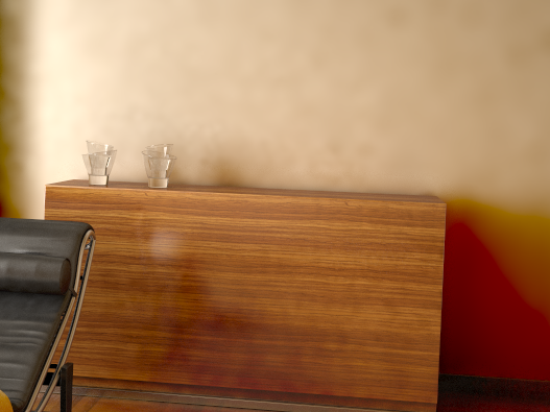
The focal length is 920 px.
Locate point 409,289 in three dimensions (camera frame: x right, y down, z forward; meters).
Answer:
(0.54, 0.34, 3.79)

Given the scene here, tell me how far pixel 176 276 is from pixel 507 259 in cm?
148

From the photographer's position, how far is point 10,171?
434 centimetres

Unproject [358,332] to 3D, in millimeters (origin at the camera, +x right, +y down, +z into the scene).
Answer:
(338, 513, 3826)

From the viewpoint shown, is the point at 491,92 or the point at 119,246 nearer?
the point at 119,246

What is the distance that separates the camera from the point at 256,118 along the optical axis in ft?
13.9

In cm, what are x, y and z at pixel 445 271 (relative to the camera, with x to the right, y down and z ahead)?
(76, 29, 421)

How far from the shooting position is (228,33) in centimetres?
420

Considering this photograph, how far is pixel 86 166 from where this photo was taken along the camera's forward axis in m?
3.98

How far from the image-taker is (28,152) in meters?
4.32

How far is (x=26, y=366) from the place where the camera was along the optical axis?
2928 mm

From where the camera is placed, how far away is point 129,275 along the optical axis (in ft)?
12.7

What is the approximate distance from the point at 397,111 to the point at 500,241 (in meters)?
0.74

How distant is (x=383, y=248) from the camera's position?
149 inches

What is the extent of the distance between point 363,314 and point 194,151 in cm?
110

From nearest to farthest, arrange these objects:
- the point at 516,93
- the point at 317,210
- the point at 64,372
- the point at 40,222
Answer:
the point at 64,372 → the point at 40,222 → the point at 317,210 → the point at 516,93

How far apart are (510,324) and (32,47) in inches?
100

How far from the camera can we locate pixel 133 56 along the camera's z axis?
4247 millimetres

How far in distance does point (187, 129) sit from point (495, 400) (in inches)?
72.5

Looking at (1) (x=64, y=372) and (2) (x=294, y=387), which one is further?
(2) (x=294, y=387)

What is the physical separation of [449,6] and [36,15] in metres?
1.91

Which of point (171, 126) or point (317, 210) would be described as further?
point (171, 126)

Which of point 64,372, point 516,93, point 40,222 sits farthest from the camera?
point 516,93
